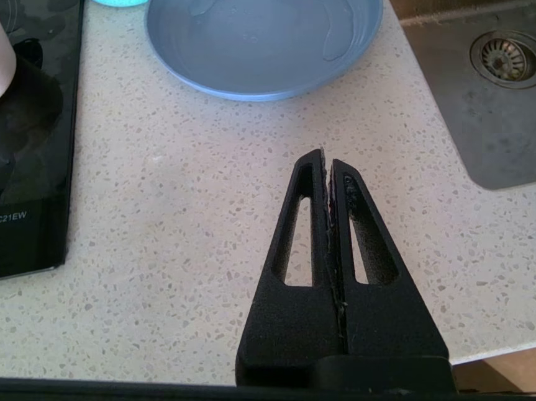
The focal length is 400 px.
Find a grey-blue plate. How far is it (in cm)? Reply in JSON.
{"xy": [262, 20], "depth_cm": 38.5}
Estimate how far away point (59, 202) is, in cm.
29.5
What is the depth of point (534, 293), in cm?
25.1
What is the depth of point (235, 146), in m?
0.314
